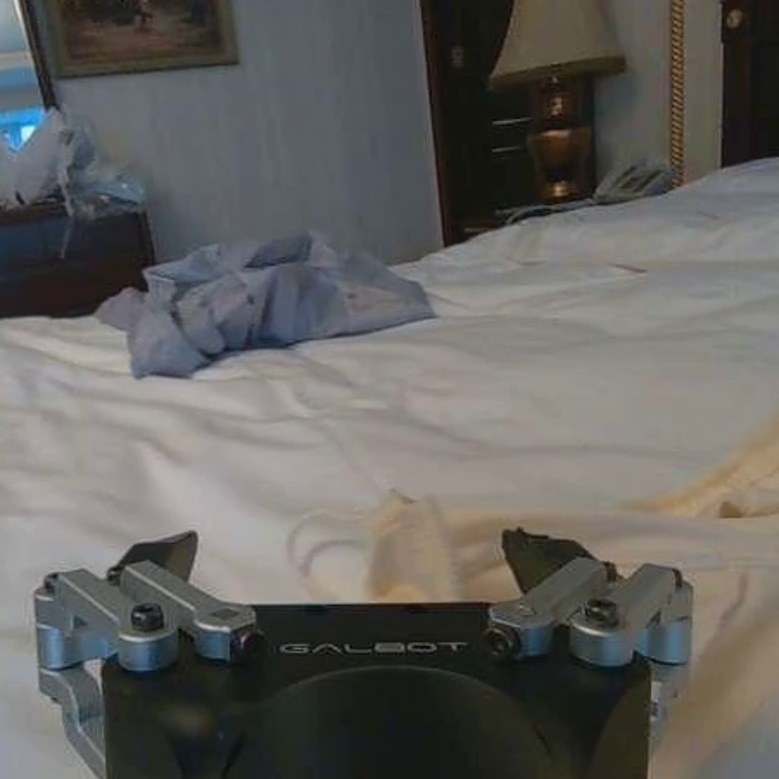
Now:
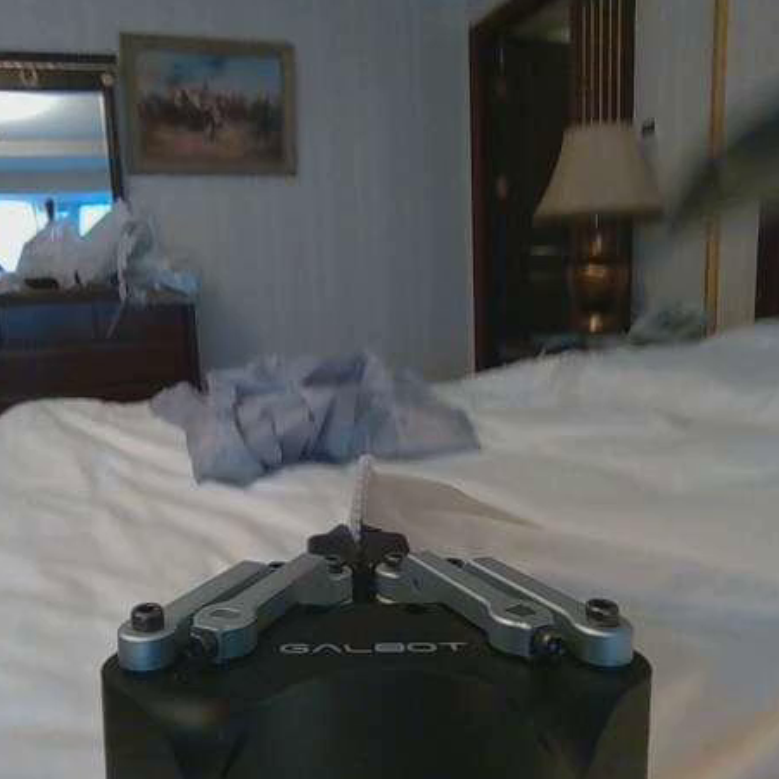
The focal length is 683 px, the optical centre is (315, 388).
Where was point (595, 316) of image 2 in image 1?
[559, 184]
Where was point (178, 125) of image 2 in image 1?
[104, 19]
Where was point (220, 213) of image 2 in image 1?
[162, 113]
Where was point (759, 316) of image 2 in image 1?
[725, 164]
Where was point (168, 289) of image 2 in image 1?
[116, 199]
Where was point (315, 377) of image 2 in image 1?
[257, 261]
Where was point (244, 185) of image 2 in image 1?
[184, 80]
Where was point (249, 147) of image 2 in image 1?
[183, 37]
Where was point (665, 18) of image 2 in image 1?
out of view
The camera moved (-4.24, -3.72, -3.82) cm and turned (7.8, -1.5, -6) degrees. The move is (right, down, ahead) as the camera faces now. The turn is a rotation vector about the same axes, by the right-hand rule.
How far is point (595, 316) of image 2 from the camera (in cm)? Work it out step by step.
Match in image 1: (559, 184)
Lens distortion: small
Without the rotation = (559, 184) rotated by (-7.8, 1.5, 6) degrees = (587, 307)
Parallax in y = 307 - 316 = -9 px, too small to triangulate
Depth by eye ≈ 243.3 cm
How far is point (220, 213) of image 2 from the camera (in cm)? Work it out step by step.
Match in image 1: (162, 113)
Lens distortion: small
Without the rotation = (162, 113) rotated by (-7.8, 1.5, 6) degrees = (210, 204)
Parallax in x = 210 - 220 = -10 px
Pixels from centre = 210 - 315 = -105 px
Depth = (focal length × move right - pixels from centre × move ahead) / parallax = (683 × (-4.24) - (-105) × (-3.82)) / (-10) = (-2895.92 - 401.1) / (-10) = -3297.02 / (-10) = 329.7 cm
